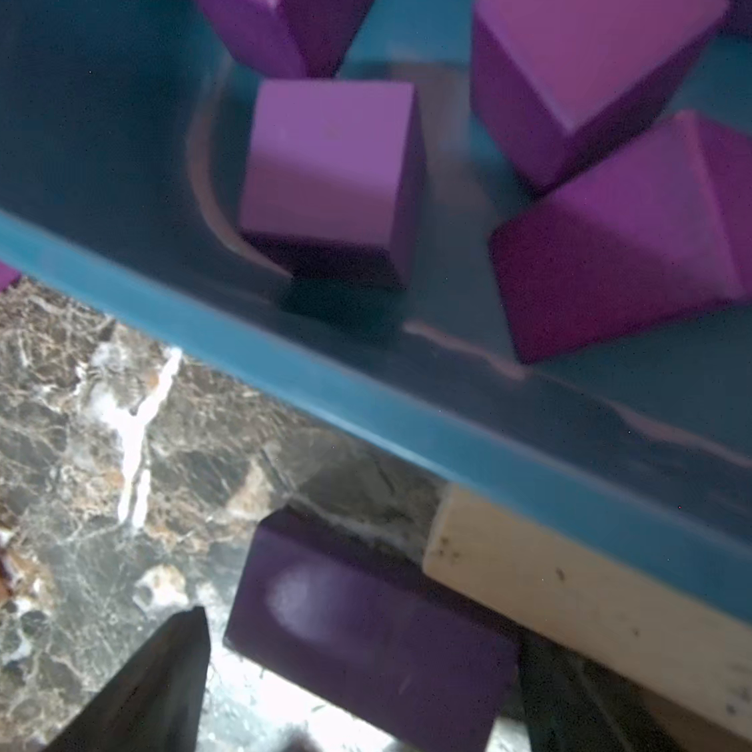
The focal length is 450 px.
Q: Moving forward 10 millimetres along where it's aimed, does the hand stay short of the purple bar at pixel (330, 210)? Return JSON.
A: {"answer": true}
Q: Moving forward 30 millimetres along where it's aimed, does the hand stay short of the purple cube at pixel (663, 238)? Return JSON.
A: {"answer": false}
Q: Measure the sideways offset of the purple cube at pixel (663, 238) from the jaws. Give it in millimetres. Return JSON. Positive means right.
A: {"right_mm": 49}
